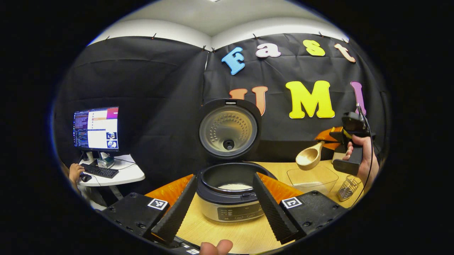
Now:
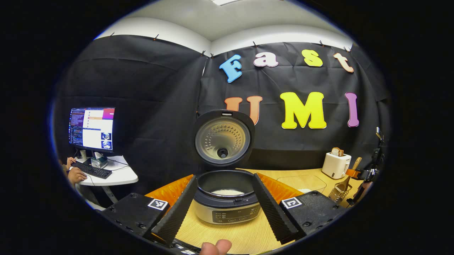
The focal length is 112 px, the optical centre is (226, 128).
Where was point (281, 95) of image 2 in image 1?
[287, 85]
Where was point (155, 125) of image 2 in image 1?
[160, 121]
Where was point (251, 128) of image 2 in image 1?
[257, 118]
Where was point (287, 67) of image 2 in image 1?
[290, 56]
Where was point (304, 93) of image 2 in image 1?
[309, 82]
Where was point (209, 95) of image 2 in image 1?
[213, 88]
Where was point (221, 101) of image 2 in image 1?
[226, 94]
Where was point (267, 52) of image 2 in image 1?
[268, 43]
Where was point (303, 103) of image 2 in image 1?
[310, 92]
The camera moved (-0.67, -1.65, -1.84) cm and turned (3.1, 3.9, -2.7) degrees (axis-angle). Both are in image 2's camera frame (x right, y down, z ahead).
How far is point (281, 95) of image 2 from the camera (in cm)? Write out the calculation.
Same point in image 1: (287, 85)
Lens distortion: too large to triangulate
Depth ~ 68.7 cm
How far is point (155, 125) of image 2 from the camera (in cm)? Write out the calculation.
Same point in image 1: (160, 121)
Lens distortion: too large to triangulate
Depth ~ 73.8 cm
